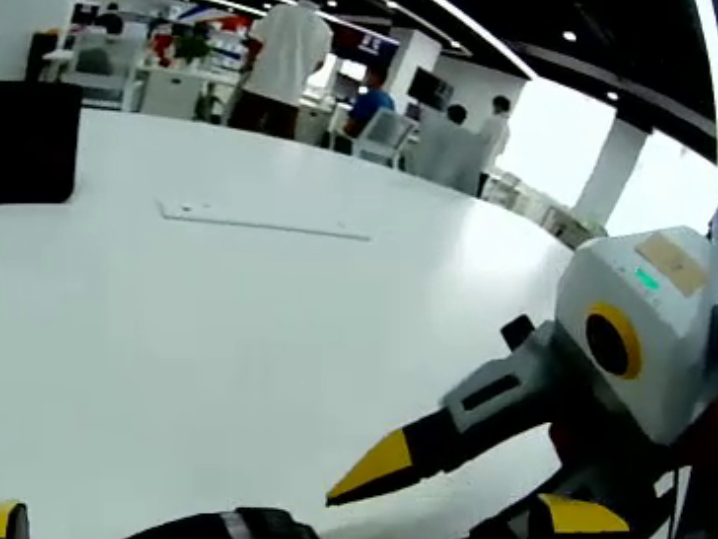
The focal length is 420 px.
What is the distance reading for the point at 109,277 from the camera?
0.925 feet

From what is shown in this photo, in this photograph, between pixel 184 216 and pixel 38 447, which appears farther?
pixel 184 216

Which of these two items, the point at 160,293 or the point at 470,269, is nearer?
the point at 160,293

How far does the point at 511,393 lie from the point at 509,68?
7236mm

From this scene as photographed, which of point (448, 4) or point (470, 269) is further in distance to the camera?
point (448, 4)

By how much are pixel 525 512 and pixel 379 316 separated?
0.922 ft

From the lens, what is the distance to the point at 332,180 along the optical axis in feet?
2.650

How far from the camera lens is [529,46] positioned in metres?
4.818

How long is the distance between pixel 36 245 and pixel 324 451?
28.1 centimetres

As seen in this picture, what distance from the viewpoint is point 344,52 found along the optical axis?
587.7 cm

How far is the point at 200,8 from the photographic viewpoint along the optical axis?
207.09 inches

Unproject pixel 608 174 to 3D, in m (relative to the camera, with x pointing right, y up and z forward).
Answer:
(3.479, 1.338, 4.939)

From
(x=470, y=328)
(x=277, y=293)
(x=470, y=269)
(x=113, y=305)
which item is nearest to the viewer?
(x=113, y=305)

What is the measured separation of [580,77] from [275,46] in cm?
474.8

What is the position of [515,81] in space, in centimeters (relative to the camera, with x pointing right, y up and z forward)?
(264.3, 306.1, 604.0)

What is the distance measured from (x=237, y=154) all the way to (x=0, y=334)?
0.588 m

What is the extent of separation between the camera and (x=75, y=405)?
17.9 cm

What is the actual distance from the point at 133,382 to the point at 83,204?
0.811ft

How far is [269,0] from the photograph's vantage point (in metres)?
5.755

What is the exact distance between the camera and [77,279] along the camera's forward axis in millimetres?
262

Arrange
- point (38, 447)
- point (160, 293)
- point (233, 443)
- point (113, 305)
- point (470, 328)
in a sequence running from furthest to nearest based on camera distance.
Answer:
point (470, 328) → point (160, 293) → point (113, 305) → point (233, 443) → point (38, 447)

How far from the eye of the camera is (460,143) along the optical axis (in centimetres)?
209.0

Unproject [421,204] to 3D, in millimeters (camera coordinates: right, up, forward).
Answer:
(148, 153, 971)
